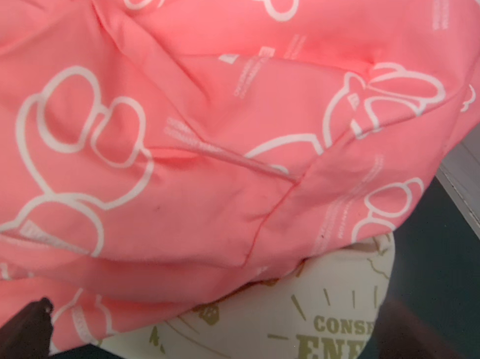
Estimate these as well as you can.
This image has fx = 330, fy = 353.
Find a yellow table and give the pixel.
Not in frame.

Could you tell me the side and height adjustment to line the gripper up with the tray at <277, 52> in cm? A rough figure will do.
Tray not visible.

